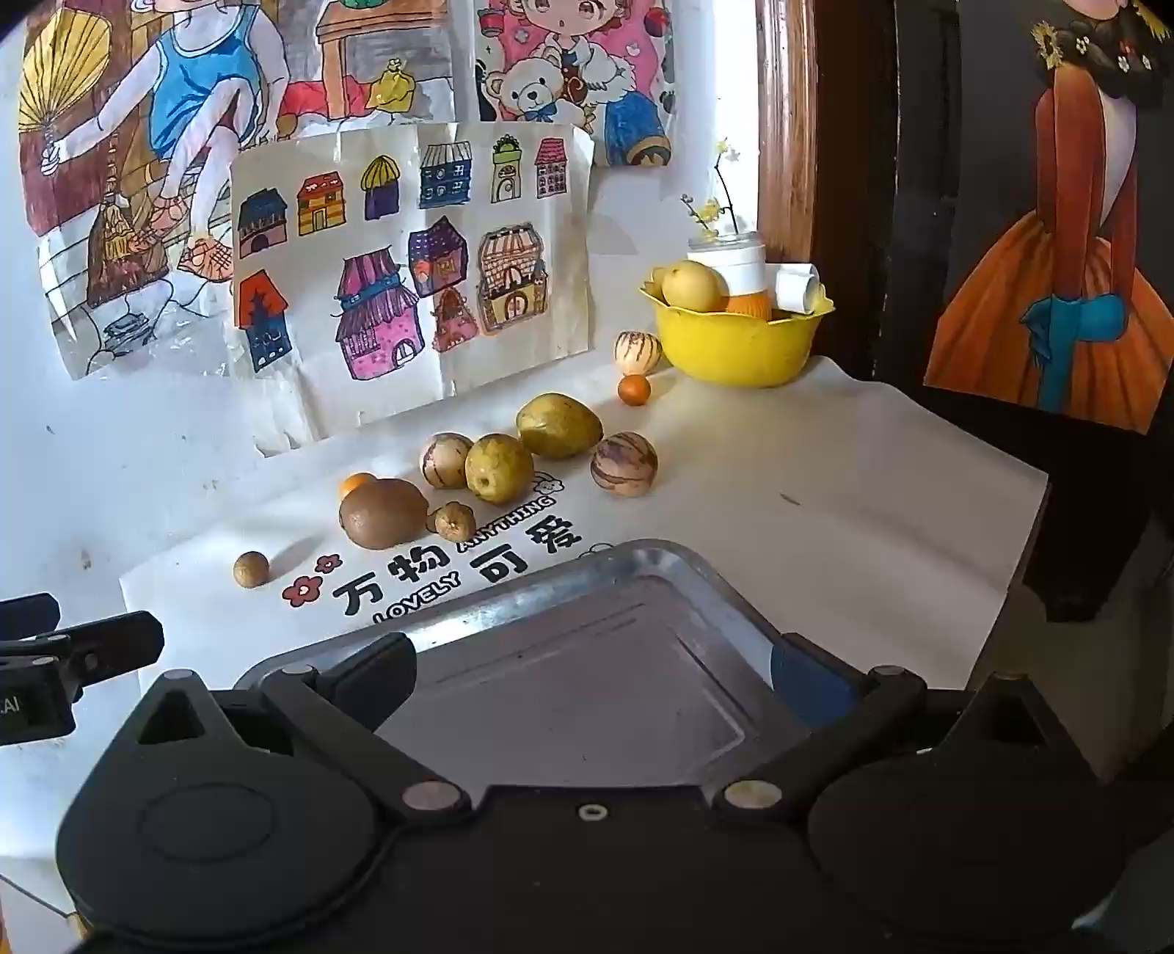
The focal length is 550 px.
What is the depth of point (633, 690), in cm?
28.8
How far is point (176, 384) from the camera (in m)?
0.341
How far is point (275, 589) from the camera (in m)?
0.352
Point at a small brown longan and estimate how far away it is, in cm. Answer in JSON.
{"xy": [252, 569], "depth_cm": 34.4}
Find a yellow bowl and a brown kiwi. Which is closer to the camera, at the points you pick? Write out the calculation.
Yellow bowl: at (734, 349), depth ~ 51.6 cm
Brown kiwi: at (384, 514), depth ~ 36.3 cm
Depths: 36.3 < 51.6
Answer: brown kiwi
